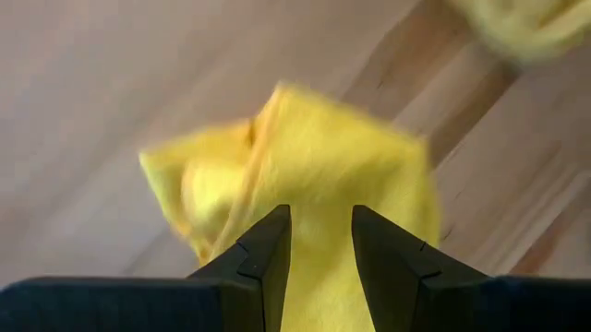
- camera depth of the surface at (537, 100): 20.3 cm
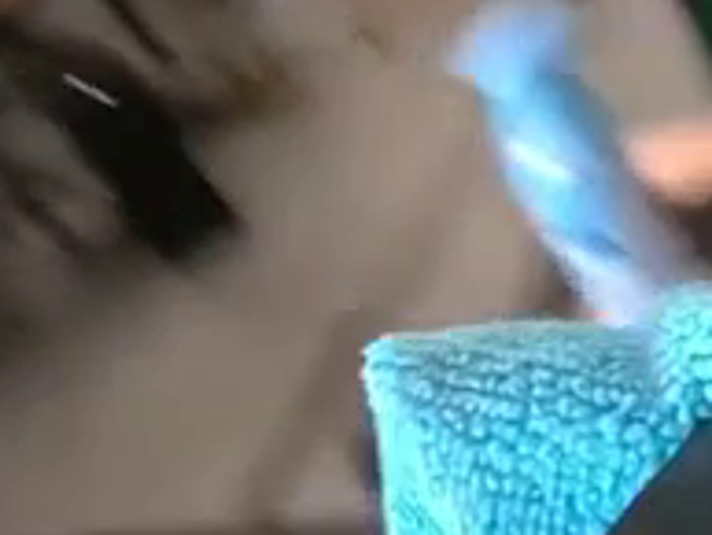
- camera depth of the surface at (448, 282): 278.1 cm
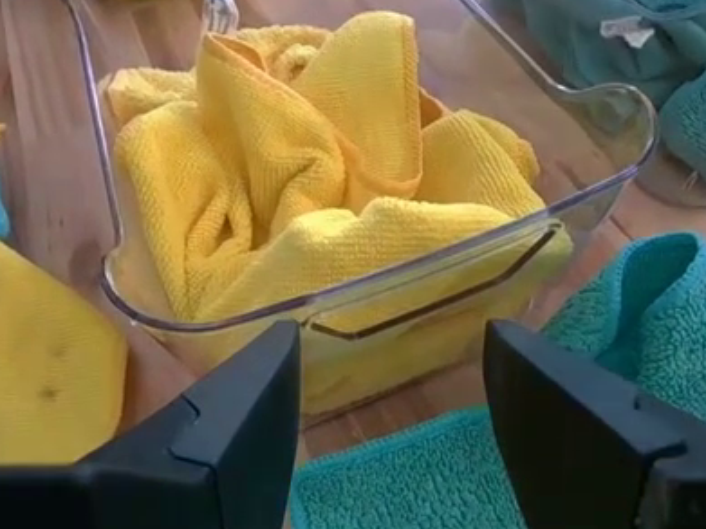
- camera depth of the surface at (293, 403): 9.3 cm
